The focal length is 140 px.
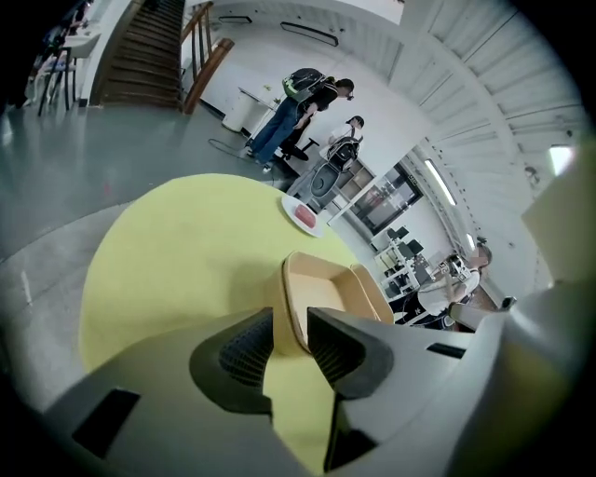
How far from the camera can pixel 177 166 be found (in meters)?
0.74

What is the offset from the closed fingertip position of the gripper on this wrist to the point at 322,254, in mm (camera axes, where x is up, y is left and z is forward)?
(16, -61, 229)

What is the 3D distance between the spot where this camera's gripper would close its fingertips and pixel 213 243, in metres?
0.14

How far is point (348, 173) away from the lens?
83.85 inches

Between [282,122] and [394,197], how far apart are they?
14.538 feet

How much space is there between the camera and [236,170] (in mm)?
1220

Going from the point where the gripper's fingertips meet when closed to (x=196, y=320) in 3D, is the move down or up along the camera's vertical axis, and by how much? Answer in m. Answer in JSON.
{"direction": "down", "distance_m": 0.025}

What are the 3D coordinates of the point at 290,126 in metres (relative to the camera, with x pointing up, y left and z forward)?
(1.340, 0.051, 1.393)

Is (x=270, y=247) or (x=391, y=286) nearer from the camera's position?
(x=270, y=247)

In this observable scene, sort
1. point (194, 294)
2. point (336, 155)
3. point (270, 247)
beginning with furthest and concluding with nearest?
point (336, 155) > point (270, 247) > point (194, 294)

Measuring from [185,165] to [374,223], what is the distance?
5296mm

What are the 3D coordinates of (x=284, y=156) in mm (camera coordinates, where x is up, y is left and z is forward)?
(1375, 163, 2104)

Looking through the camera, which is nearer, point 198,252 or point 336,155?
point 198,252

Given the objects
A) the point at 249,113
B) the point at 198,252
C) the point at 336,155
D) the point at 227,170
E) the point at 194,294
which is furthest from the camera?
the point at 249,113

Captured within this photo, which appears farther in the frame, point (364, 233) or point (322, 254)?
point (364, 233)

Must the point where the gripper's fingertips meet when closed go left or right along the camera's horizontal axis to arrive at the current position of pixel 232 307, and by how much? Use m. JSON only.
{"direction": "left", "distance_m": 0.077}

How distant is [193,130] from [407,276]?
5436 mm

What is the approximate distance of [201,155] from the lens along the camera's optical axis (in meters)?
1.01

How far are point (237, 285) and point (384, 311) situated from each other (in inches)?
13.63

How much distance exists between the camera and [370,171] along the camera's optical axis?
1997 mm

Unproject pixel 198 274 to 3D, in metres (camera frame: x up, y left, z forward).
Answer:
(-0.038, 0.105, 0.135)

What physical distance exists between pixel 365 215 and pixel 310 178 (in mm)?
3688

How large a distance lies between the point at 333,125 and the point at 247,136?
1655 mm

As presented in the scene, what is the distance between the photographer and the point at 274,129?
58.01 inches

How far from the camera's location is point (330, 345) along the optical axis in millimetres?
79

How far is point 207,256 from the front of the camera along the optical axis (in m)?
0.15

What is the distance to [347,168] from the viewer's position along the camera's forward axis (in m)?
1.68
